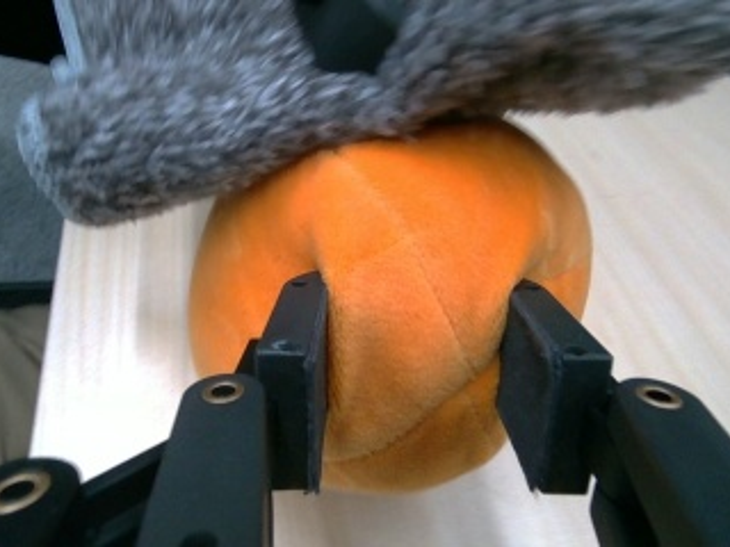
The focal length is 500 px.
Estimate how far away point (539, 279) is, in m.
0.10
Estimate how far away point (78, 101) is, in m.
0.12
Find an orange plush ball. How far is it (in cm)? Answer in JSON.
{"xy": [395, 308], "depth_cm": 8.3}
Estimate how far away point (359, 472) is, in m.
0.09
